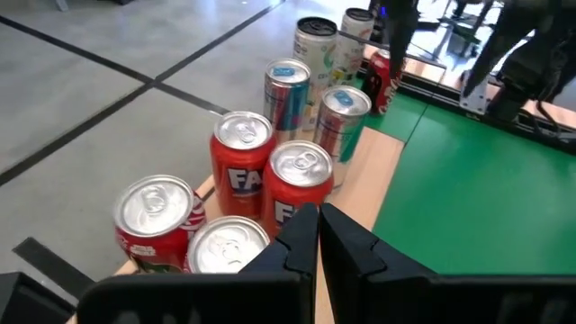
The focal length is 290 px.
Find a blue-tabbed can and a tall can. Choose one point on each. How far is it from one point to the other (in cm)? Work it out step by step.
Blue-tabbed can: pixel (286, 76), depth: about 32.8 cm
Tall can: pixel (299, 179), depth: about 24.4 cm
Gap across the image: about 11.2 cm
Depth gap = 32.8 - 24.4 = 8.4 cm
Total distance = sqrt(gap across the image^2 + depth gap^2) = sqrt(11.2^2 + 8.4^2) = 14.0 cm
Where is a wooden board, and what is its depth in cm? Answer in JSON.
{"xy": [358, 197], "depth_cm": 39.2}
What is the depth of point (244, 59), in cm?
210.8
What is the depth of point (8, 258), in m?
1.033
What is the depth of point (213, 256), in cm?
18.9
